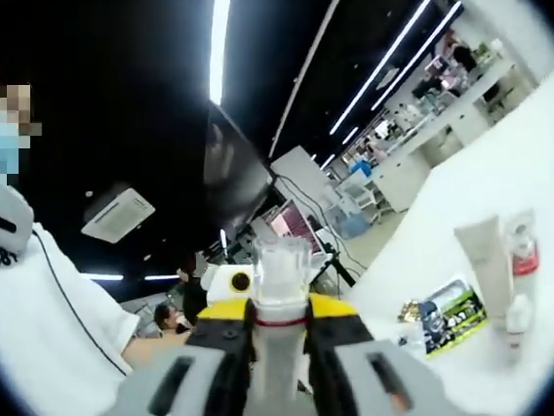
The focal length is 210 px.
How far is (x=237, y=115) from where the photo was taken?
2924mm

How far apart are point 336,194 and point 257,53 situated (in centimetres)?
298.5

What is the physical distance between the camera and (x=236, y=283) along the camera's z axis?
0.220 m

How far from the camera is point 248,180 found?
65.4 cm

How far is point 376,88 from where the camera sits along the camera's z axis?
4.452 metres

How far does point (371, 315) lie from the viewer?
41.1 centimetres

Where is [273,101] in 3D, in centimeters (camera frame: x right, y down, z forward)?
(-6.2, -177.6, 307.5)

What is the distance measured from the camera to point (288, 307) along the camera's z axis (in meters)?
0.100

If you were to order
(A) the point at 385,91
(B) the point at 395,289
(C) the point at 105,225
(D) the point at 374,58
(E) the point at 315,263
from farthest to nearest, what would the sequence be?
(A) the point at 385,91
(D) the point at 374,58
(C) the point at 105,225
(E) the point at 315,263
(B) the point at 395,289

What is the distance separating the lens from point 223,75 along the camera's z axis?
1.663 metres

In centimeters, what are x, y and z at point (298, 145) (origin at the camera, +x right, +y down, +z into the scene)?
(59.7, -169.5, 539.9)

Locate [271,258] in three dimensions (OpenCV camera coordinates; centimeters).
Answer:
(-0.3, 2.6, 10.4)

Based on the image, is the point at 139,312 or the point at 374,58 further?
the point at 139,312

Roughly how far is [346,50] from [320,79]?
31.23 inches

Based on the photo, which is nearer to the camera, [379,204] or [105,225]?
[105,225]

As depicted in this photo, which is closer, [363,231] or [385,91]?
[363,231]

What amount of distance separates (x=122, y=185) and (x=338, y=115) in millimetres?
5056

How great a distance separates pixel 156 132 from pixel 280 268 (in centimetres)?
250.7

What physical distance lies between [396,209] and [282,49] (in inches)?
110.68

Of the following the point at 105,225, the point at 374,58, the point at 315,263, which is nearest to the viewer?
the point at 315,263

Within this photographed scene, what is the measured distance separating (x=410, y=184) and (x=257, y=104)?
255.7cm

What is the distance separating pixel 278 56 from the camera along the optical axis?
7.077ft

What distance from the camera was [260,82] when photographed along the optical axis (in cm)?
248.8
